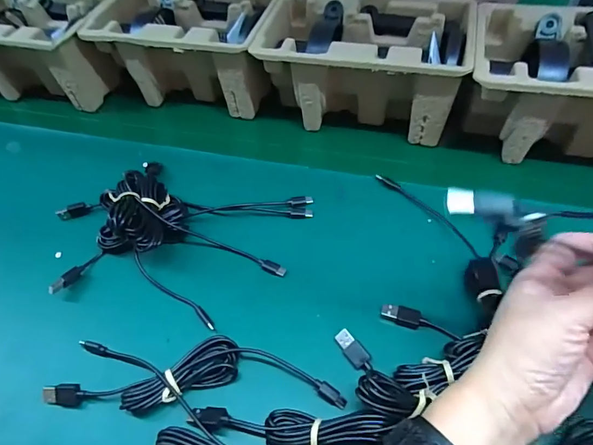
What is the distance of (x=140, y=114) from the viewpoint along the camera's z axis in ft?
1.869

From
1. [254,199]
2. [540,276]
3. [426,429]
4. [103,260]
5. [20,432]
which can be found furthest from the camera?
[254,199]

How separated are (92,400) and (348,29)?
1.501 feet

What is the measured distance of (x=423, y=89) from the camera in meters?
0.425

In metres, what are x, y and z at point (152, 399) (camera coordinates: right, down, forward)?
(-0.108, 0.133, 0.308)

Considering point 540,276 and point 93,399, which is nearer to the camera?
point 540,276

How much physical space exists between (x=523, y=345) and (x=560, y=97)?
263 millimetres

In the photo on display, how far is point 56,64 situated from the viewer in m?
0.502

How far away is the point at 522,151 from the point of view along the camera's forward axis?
44.5cm

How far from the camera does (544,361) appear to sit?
0.224 m

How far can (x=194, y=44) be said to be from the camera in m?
0.453

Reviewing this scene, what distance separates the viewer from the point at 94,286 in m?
0.385

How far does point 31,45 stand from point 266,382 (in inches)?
18.38

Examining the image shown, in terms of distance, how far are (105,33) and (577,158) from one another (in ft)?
1.809

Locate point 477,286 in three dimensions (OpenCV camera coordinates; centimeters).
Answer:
(15.4, 5.4, 36.1)

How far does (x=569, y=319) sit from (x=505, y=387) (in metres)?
0.049

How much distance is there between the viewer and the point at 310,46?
44.8 cm

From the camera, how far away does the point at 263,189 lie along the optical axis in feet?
1.497

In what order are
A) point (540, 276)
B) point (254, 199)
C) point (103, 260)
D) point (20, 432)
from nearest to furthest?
point (540, 276)
point (20, 432)
point (103, 260)
point (254, 199)

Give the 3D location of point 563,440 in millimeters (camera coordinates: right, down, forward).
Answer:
(177, 144, 286)

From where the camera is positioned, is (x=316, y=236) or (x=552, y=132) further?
(x=552, y=132)

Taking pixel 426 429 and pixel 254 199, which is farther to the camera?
pixel 254 199

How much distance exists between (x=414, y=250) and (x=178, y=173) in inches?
10.63
